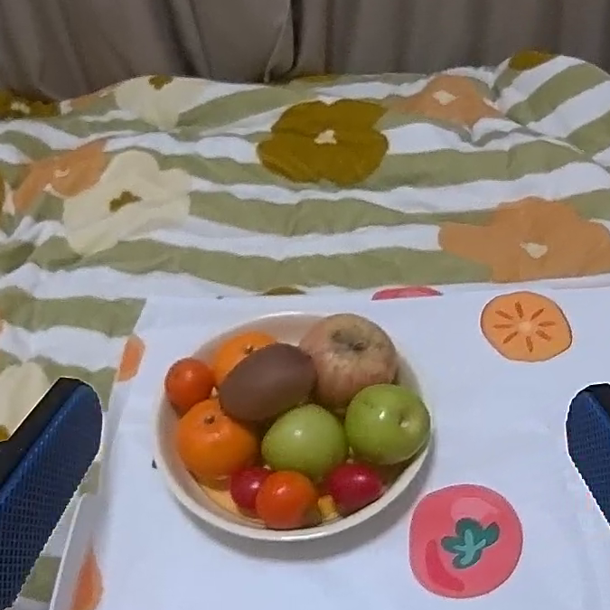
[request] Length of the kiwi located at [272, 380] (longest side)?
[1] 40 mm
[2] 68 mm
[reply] 2
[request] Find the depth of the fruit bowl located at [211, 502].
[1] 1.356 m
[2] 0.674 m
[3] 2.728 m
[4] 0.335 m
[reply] 4
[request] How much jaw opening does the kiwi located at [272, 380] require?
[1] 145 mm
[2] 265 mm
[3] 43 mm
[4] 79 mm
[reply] 3
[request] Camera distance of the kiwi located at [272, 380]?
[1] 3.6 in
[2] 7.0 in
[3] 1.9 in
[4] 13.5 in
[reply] 4
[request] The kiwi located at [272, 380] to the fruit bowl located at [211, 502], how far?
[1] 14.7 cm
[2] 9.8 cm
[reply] 2
